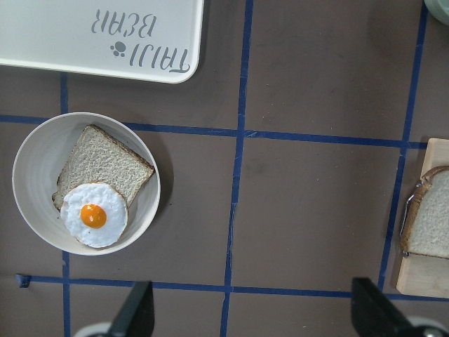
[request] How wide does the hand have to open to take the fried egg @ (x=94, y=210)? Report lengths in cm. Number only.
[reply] 9.1
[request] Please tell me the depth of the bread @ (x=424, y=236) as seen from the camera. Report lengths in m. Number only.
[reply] 0.463
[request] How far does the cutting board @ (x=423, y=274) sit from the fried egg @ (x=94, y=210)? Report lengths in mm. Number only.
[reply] 487
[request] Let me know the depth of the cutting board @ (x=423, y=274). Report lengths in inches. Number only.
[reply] 19.2
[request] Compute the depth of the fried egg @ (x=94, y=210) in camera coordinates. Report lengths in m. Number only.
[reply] 0.442
